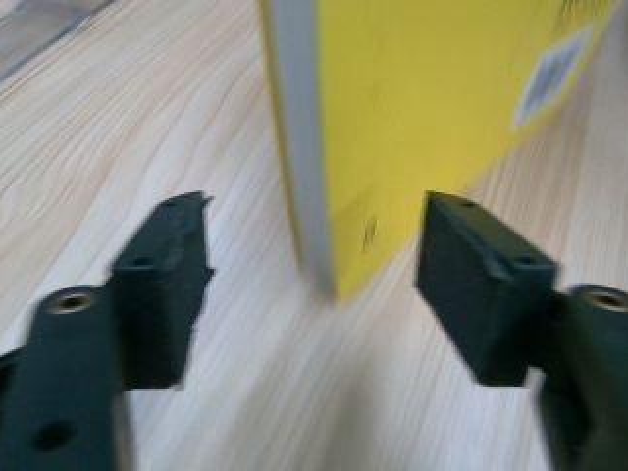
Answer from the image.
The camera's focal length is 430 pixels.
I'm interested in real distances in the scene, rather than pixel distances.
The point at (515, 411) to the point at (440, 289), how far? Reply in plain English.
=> 5.9 centimetres
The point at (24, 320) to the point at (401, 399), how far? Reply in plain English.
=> 12.2 centimetres
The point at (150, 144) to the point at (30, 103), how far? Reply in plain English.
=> 7.2 centimetres
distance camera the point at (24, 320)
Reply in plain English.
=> Looks like 13.3 centimetres.
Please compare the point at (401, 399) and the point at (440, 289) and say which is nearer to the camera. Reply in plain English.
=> That's the point at (440, 289).
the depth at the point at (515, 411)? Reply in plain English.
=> Approximately 12.4 centimetres.
